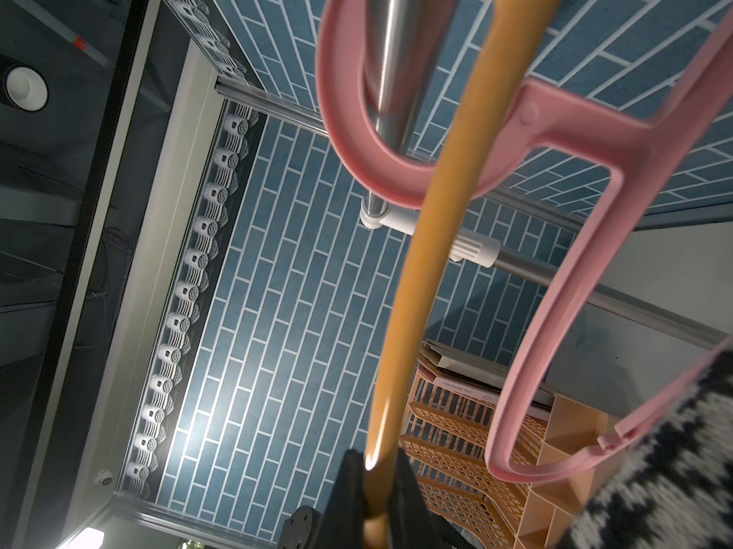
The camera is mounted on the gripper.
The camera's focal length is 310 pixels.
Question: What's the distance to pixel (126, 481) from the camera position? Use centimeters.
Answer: Approximately 78.6 cm.

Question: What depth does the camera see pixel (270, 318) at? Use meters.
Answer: Approximately 0.770 m.

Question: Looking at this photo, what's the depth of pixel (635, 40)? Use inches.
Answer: Approximately 11.7 in.

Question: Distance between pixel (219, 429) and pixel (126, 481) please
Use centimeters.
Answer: Approximately 28.0 cm.

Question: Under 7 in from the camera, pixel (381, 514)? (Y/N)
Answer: Y.

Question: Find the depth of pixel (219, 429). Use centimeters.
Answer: Approximately 78.3 cm.

